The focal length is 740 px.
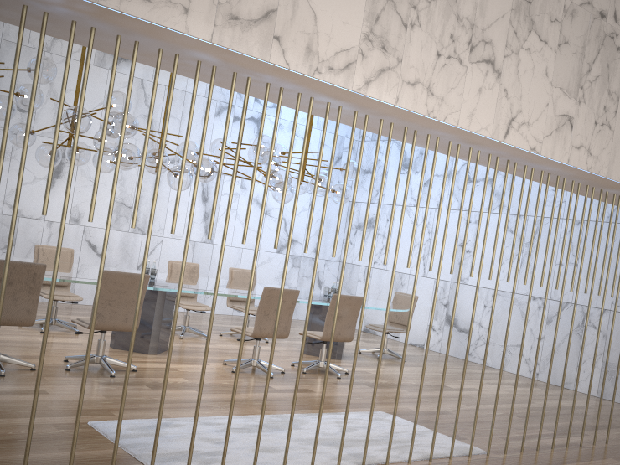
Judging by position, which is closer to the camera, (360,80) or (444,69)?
(360,80)

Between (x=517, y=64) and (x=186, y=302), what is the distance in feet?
20.2

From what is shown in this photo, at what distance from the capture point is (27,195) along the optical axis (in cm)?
1128

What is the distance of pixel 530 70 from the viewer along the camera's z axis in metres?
5.63

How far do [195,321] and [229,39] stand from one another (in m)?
8.51

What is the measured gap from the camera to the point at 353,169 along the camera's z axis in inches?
394

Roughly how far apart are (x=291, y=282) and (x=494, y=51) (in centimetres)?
953

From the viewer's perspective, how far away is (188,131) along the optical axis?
421 cm

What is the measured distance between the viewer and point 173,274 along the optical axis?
395 inches

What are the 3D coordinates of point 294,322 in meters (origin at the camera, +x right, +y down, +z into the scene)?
(-0.29, 1.71, 14.00)

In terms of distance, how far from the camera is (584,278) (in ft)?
35.5

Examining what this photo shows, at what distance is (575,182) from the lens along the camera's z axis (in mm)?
7028

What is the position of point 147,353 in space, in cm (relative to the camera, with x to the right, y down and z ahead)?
(-184, 137, 846)

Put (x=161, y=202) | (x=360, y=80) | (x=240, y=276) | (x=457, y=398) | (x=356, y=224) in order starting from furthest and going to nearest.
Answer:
(x=356, y=224) > (x=161, y=202) > (x=240, y=276) > (x=457, y=398) > (x=360, y=80)

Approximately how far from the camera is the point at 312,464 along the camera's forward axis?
16.3 feet

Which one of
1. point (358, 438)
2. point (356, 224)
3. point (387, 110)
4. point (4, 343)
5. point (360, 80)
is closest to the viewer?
point (360, 80)

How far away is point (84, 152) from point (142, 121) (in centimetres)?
386

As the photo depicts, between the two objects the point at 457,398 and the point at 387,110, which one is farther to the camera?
the point at 457,398

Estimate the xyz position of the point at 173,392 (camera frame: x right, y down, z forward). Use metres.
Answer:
(-1.24, 1.46, 6.77)

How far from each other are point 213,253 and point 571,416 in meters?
7.78

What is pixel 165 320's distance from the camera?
8.66 metres

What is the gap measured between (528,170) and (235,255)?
770cm

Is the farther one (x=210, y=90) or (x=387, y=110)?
(x=387, y=110)
